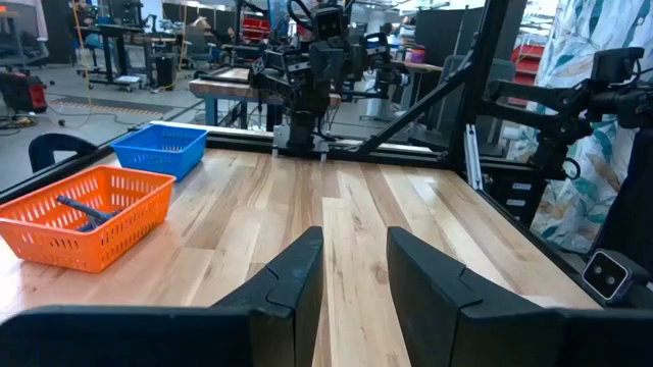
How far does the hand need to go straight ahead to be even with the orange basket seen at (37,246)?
Approx. 18.4cm

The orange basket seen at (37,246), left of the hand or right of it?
Left

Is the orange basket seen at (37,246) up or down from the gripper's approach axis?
Down

